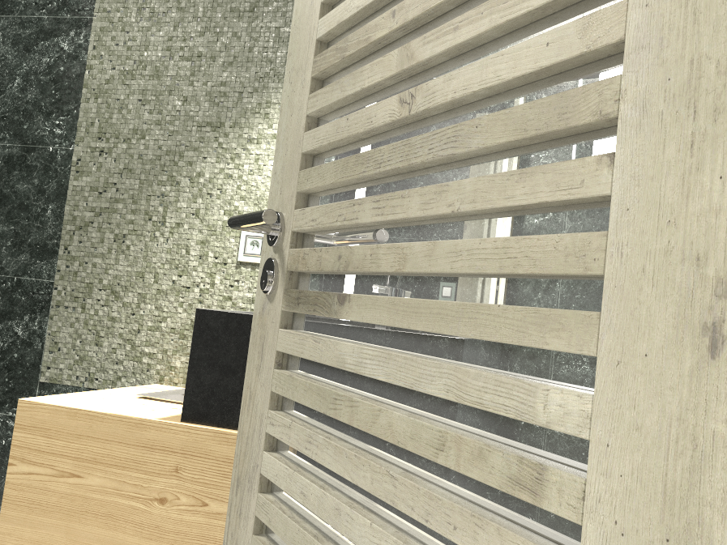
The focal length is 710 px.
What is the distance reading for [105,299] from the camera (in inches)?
118

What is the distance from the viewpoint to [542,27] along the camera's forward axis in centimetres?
69

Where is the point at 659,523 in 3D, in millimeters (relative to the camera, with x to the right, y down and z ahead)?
(204, 175, 471)

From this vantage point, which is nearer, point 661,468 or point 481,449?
point 661,468

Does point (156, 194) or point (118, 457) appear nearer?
point (118, 457)

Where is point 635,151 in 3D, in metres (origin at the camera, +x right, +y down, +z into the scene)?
(0.21, -0.10, 0.53)

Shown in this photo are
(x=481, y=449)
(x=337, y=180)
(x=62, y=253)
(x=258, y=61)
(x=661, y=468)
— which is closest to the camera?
(x=661, y=468)

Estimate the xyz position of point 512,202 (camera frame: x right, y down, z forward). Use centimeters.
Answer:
(14, -7, 67)

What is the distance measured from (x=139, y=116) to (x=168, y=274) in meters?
0.66

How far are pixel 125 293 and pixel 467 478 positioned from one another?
2469mm

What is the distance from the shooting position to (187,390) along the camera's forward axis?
2109 mm

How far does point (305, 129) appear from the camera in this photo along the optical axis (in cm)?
121

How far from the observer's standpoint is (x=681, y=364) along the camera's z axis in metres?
0.47

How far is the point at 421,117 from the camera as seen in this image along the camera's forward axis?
884 mm

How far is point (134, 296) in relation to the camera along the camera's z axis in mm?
2939

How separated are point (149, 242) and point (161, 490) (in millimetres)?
1158

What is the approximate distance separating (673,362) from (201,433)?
1.75 meters

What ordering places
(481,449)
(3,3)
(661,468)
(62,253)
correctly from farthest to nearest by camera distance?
(3,3) > (62,253) > (481,449) > (661,468)

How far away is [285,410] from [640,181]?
79 cm

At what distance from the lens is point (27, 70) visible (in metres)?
3.23

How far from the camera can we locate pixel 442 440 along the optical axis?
724 mm

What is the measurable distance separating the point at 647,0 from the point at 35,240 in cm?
302

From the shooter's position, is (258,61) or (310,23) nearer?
(310,23)
